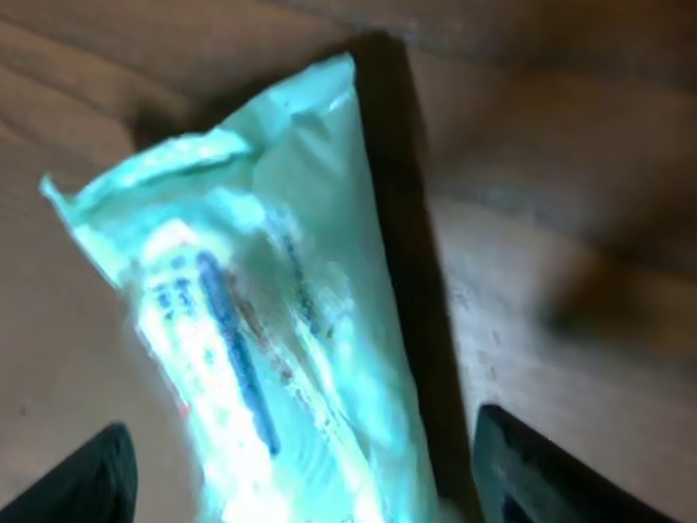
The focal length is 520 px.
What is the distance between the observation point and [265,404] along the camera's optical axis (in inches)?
3.95

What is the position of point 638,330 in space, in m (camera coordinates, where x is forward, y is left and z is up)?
(0.102, -0.053, -0.013)

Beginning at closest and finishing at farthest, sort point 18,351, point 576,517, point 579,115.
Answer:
point 576,517 → point 579,115 → point 18,351

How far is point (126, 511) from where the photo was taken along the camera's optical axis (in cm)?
8.6

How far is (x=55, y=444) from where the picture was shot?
232 millimetres

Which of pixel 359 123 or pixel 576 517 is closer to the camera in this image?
pixel 576 517

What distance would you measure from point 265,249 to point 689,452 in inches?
3.59

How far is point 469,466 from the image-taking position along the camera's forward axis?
13.2 centimetres

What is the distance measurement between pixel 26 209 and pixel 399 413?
0.474 feet

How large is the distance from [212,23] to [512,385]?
10.3cm

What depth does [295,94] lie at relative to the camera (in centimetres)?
9.7

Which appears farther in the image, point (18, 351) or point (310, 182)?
point (18, 351)

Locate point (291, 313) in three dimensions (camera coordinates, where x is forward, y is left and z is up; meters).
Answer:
(0.097, 0.011, -0.010)

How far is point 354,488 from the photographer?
0.11m

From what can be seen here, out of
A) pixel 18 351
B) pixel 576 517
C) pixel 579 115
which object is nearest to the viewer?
pixel 576 517

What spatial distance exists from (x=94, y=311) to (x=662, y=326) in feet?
0.54

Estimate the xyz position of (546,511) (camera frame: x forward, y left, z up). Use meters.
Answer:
(0.072, -0.026, -0.033)

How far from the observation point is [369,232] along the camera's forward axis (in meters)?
0.10

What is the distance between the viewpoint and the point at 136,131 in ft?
0.44

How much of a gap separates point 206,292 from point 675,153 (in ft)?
0.27

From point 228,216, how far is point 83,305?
11.1 cm

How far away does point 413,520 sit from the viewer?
0.11 metres

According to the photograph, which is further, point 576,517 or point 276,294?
point 276,294
